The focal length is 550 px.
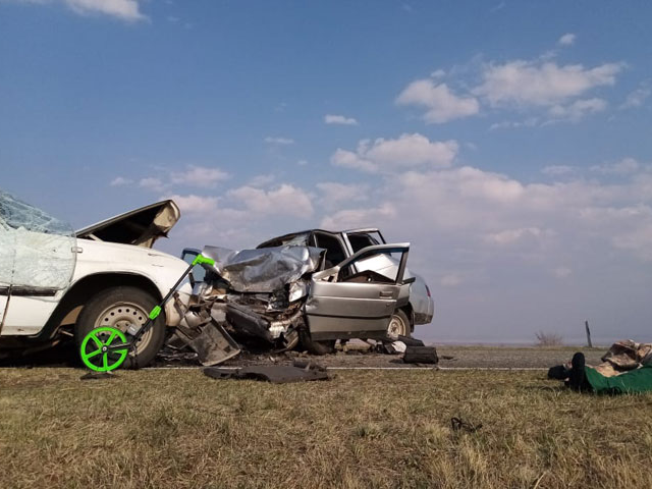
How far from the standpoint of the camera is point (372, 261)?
932 centimetres

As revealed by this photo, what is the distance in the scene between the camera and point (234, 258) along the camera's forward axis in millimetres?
9285

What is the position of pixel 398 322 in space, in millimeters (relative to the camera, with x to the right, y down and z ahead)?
(1382, 1479, 10439)

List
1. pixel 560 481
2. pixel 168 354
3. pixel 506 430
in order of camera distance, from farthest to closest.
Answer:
1. pixel 168 354
2. pixel 506 430
3. pixel 560 481

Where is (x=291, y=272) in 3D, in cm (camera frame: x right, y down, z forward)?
(-54, 44, 873)

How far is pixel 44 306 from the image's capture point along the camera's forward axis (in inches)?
242

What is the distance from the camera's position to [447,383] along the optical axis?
5.53m

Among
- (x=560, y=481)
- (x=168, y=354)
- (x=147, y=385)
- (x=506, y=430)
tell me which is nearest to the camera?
(x=560, y=481)

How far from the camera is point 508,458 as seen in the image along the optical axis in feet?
9.39

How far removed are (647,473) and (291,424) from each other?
6.45 feet

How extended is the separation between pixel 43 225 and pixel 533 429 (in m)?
5.70

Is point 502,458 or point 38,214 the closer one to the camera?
point 502,458

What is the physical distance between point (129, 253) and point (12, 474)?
4.33 meters

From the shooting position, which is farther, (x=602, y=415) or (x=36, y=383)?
(x=36, y=383)

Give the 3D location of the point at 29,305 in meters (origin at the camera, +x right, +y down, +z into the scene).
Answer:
(-3.23, 0.66, 6.06)

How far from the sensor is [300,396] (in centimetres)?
454

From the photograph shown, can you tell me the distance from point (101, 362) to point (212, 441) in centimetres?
368

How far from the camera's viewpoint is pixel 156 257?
278 inches

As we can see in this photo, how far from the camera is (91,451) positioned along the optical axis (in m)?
2.94

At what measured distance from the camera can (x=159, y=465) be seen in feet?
9.26

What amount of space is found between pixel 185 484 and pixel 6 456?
0.99 m

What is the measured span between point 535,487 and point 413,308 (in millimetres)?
8260

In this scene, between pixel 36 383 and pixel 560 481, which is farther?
pixel 36 383
